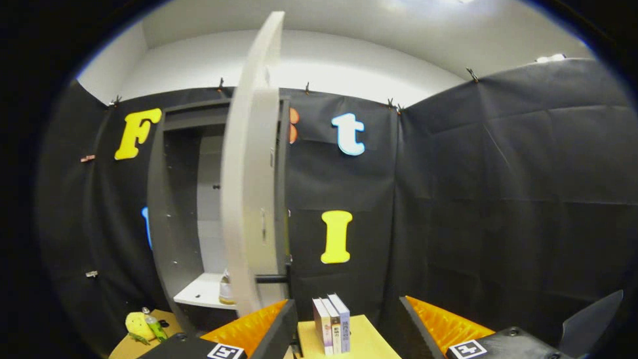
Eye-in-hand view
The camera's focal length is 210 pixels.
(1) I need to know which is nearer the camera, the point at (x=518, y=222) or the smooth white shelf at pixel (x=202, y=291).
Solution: the point at (x=518, y=222)
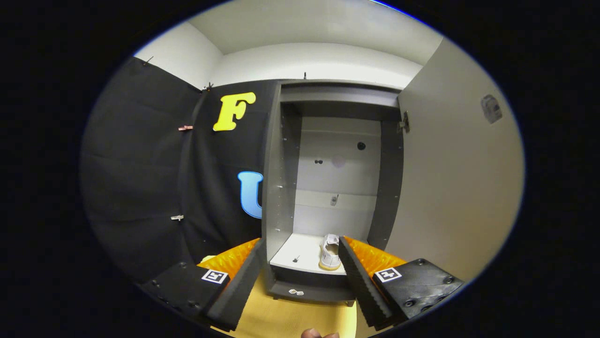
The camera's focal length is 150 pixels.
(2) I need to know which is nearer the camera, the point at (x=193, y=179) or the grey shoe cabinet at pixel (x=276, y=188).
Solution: the grey shoe cabinet at pixel (x=276, y=188)
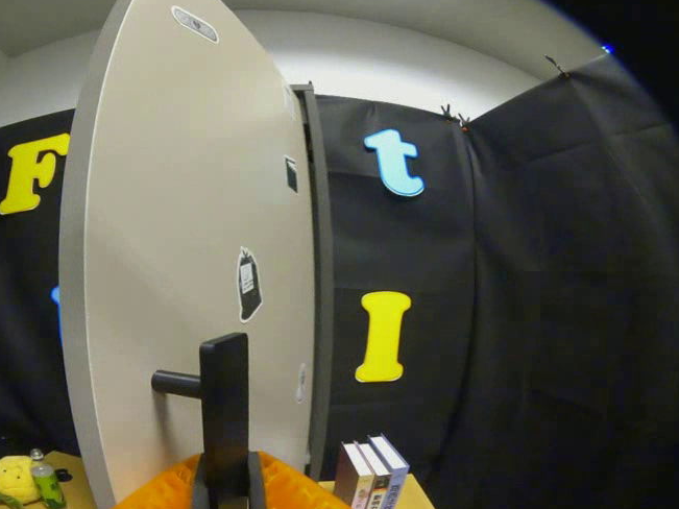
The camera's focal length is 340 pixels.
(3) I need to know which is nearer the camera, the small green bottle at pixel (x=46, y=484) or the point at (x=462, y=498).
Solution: the small green bottle at pixel (x=46, y=484)
